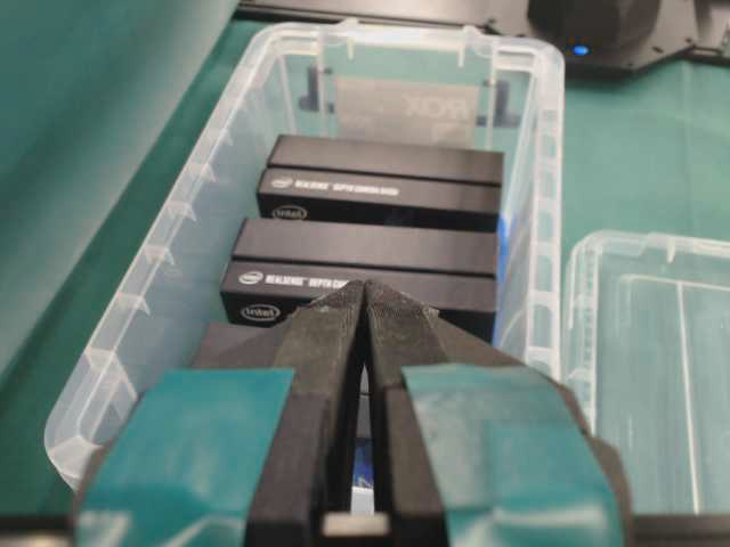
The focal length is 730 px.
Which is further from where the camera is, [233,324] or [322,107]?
[322,107]

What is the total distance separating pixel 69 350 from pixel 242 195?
0.172 m

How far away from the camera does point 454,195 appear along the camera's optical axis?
41.7 cm

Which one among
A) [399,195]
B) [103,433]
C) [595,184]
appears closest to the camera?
[103,433]

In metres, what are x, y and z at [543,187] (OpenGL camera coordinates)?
(0.094, 0.040, -0.357)

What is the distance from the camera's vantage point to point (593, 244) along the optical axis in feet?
1.718

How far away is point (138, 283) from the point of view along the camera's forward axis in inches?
12.81

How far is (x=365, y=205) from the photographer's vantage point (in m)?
0.417

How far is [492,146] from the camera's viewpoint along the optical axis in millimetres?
481

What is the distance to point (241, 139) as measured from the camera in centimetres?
41.9

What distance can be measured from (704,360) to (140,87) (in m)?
0.473

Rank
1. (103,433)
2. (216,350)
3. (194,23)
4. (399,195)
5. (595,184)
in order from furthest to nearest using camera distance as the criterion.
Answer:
1. (194,23)
2. (595,184)
3. (399,195)
4. (216,350)
5. (103,433)

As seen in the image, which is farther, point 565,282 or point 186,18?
point 186,18

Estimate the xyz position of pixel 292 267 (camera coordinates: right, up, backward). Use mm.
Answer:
(-32, 1, -385)

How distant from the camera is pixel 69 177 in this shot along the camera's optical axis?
1.716 ft

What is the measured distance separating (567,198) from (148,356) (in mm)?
373

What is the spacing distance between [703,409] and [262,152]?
315 millimetres

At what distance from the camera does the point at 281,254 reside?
39.0 centimetres

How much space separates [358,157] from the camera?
1.449 ft

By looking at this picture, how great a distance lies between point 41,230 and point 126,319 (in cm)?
22.8

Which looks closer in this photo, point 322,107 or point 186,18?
point 322,107

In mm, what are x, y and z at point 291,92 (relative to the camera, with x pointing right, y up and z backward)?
(-41, 118, -485)

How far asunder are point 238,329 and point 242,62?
7.08 inches
